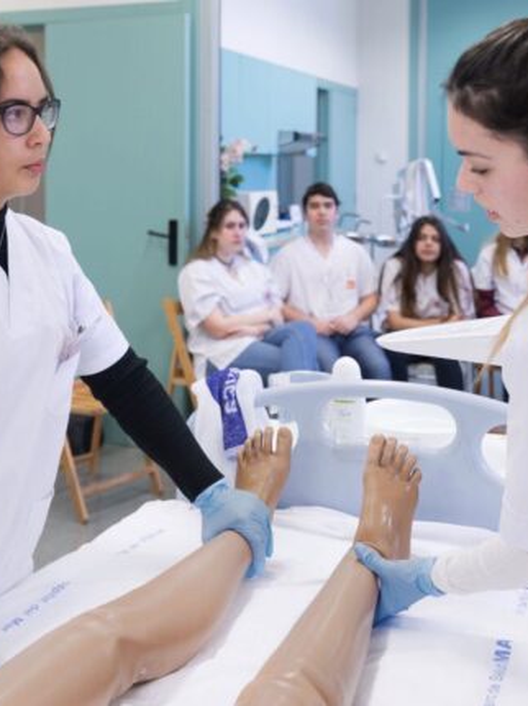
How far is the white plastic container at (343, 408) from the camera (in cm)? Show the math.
Endpoints: (346, 356), (345, 445)
Physical span ≈ 16.5 cm
Span in the image = √((346 − 345)² + (445 − 356)²) = 89 px
Focal length ≈ 1110 px
Distance from the camera = focal length × physical span ÷ span in the image = 1110 × 16.5 ÷ 89 = 205.8 cm
